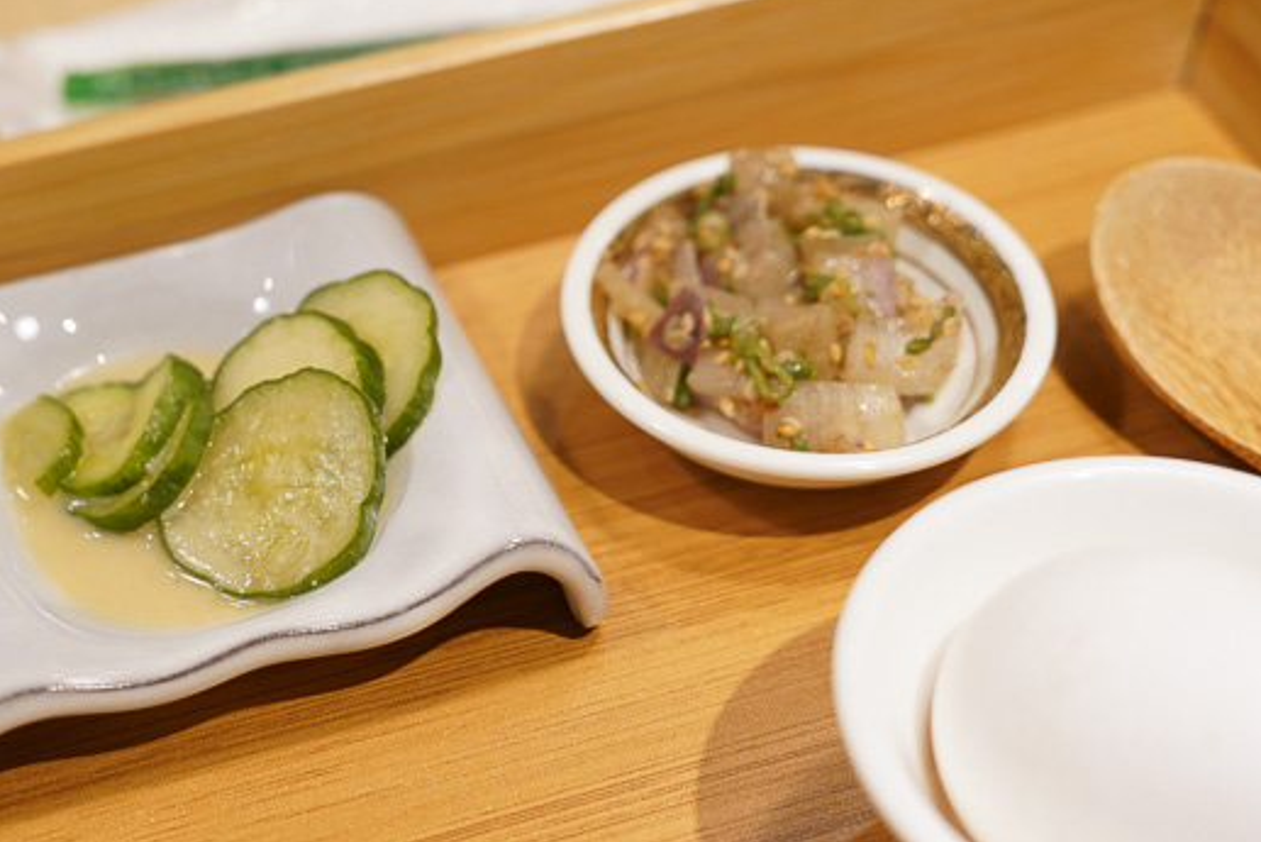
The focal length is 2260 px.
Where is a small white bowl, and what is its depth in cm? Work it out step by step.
Position in the image: (925, 250)
Edges: (569, 338), (1057, 318)
Apparent span = √((1057 − 569)² + (338 − 318)²) = 488 px
Physical span ≈ 7.0 cm
Depth = focal length × physical span / apparent span = 2260 × 7.0 / 488 = 32.4 cm
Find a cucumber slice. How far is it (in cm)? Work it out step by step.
Position in the image: (281, 489)
Edges: (208, 582), (359, 391)
Apparent span = √((359 − 208)² + (582 − 391)²) = 243 px
Physical span ≈ 3.3 cm
Depth = focal length × physical span / apparent span = 2260 × 3.3 / 243 = 30.7 cm
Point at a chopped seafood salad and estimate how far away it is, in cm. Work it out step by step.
Position in the image: (784, 306)
Edges: (618, 242), (950, 374)
Apparent span = √((950 − 618)² + (374 − 242)²) = 357 px
Physical span ≈ 5.1 cm
Depth = focal length × physical span / apparent span = 2260 × 5.1 / 357 = 32.3 cm
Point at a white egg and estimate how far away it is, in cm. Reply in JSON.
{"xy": [1181, 743], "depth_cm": 24.4}
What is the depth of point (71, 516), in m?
0.321
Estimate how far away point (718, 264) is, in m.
0.329
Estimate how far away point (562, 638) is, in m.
0.311
